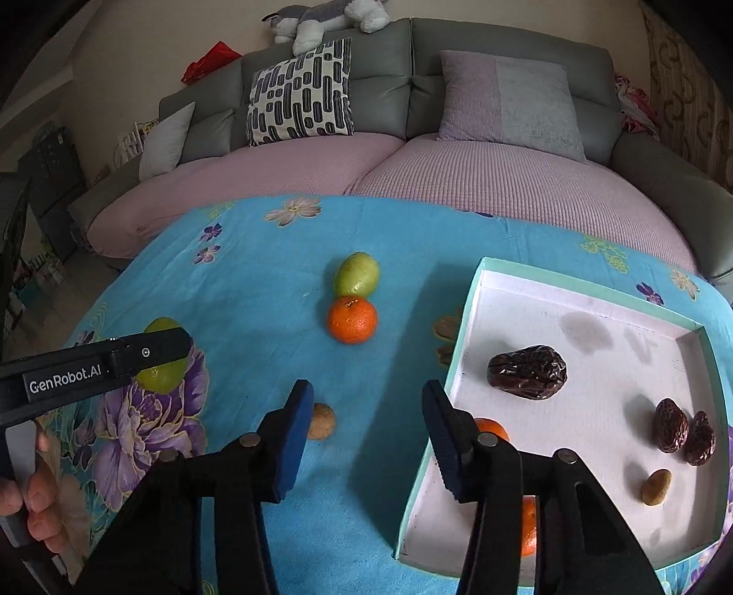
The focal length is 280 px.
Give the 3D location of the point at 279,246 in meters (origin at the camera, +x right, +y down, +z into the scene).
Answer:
(-0.102, -0.081, 0.318)

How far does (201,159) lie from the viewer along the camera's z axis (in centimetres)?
97.5

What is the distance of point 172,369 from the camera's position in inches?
5.43

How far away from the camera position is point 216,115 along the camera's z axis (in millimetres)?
939

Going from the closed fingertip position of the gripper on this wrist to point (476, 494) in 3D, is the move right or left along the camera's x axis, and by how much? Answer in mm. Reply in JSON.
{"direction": "right", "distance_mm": 30}

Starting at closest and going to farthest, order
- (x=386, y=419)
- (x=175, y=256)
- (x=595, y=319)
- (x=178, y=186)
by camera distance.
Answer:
1. (x=386, y=419)
2. (x=595, y=319)
3. (x=175, y=256)
4. (x=178, y=186)

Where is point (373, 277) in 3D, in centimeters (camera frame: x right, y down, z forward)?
(0.7, -3.2, 23.8)

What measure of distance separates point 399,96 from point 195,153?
3.176ft

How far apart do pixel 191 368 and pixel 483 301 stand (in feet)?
0.852

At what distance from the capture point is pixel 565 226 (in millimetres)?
319

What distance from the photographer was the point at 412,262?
272mm

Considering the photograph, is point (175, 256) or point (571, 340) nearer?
point (571, 340)

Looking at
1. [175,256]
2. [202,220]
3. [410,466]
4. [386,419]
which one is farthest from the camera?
[202,220]

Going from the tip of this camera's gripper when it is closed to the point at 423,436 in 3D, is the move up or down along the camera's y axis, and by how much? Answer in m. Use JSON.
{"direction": "down", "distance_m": 0.039}

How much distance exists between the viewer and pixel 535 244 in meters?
0.273

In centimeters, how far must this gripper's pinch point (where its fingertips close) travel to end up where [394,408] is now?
5.6

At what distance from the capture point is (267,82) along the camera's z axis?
0.664 metres

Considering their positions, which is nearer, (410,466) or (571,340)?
(410,466)

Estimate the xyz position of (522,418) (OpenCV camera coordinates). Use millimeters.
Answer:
(102, 67, 153)

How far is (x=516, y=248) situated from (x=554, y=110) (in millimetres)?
571

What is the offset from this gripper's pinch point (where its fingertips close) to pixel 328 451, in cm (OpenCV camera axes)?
(-2.4, 4.8, 3.1)

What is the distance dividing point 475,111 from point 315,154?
1.364ft

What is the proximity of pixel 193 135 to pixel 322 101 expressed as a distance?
806 millimetres

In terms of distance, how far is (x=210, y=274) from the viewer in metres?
0.300

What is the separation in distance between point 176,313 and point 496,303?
32.4 centimetres

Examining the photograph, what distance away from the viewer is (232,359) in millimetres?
215

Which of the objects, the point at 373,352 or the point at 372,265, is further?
the point at 372,265
